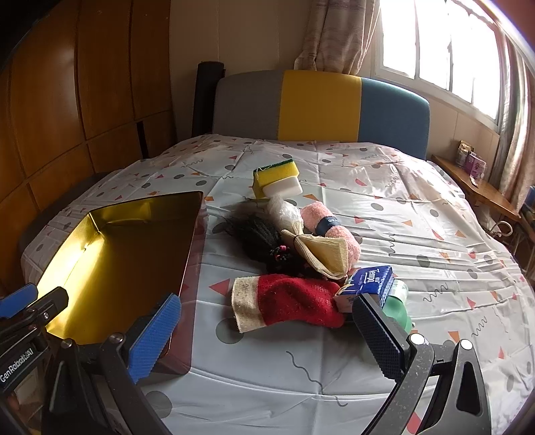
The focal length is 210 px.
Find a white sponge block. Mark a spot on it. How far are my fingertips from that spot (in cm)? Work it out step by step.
Where the fingertips would meet: pixel (267, 290), depth: about 12.9 cm
White sponge block: pixel (287, 187), depth: about 30.8 cm
Ahead = object depth - fingertip depth = 30.8 - 12.9 = 17.9 cm
Right of the fingertips: about 3.1 cm
Down from the fingertips: about -10.6 cm
Distance = sqrt(ahead^2 + right^2 + down^2) = sqrt(17.9^2 + 3.1^2 + (-10.6)^2) = 21.0 cm
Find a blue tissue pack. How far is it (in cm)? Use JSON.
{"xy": [376, 281], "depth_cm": 19.1}
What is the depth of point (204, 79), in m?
0.916
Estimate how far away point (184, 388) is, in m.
0.143
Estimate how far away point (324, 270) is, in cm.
21.0
